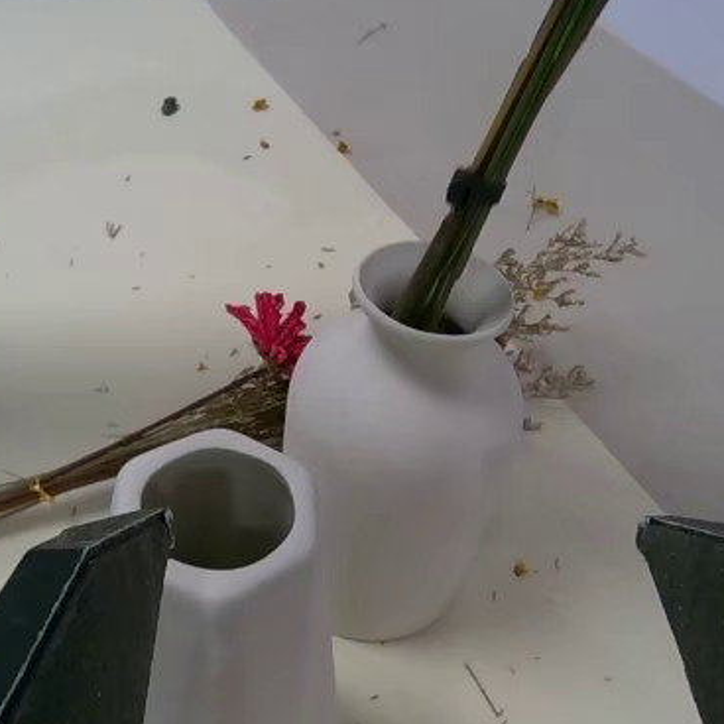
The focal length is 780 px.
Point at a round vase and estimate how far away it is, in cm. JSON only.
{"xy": [402, 461], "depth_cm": 22.5}
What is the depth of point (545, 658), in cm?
30.2
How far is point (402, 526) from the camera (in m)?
0.240
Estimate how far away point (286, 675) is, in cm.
16.5
